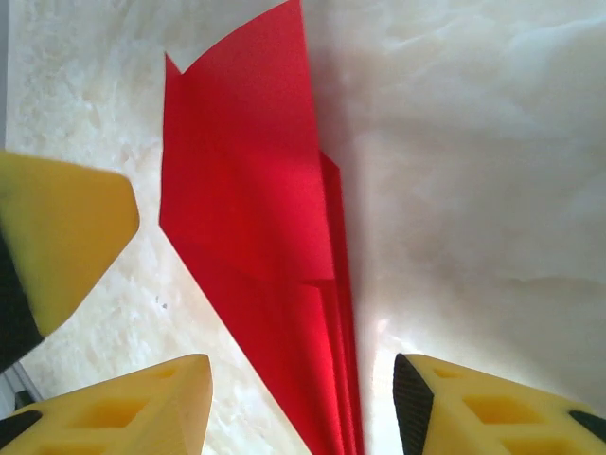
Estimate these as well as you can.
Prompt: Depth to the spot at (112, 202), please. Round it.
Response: 9 cm

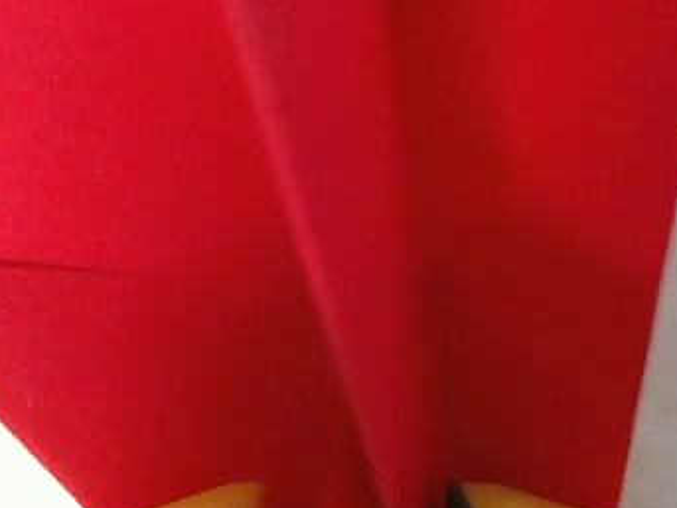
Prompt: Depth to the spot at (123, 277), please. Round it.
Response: 10 cm

